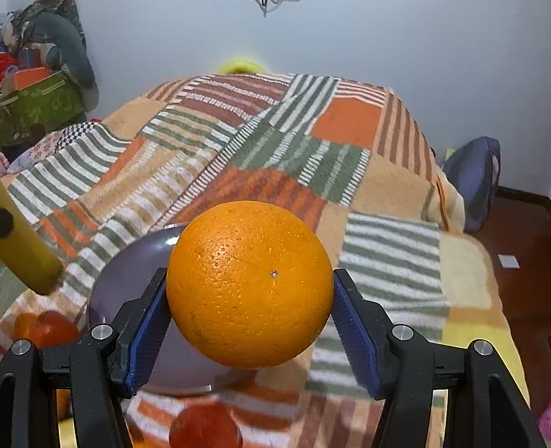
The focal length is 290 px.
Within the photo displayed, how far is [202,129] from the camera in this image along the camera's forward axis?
495 millimetres

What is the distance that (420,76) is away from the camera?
43.78 inches

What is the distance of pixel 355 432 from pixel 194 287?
7.24 inches

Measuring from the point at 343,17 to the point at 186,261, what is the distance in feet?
4.277

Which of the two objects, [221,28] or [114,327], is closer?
[114,327]

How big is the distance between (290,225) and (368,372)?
0.056 metres

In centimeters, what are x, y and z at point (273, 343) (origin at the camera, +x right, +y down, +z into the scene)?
(0.0, 3.8, 8.7)

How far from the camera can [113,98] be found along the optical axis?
1.354 m

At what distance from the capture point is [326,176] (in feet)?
1.405

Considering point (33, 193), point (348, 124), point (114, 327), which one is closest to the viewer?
point (114, 327)

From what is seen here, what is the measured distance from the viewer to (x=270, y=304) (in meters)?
0.087

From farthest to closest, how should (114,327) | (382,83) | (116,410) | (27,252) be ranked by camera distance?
(382,83), (27,252), (114,327), (116,410)

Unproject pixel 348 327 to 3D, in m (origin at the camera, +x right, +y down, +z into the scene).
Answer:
(0.024, 0.034, 0.091)

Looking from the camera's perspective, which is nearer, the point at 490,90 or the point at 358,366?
the point at 358,366

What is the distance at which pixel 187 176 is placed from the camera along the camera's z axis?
38.7 centimetres

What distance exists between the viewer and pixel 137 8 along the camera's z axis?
101.7 centimetres

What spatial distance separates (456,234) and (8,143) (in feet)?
6.220

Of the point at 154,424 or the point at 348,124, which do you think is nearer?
the point at 154,424

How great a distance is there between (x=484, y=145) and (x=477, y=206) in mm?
286

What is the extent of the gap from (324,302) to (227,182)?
0.327 meters

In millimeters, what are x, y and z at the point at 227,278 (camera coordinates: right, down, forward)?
(-15, 17, 88)

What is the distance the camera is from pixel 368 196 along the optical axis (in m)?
0.432

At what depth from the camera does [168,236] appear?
311 millimetres
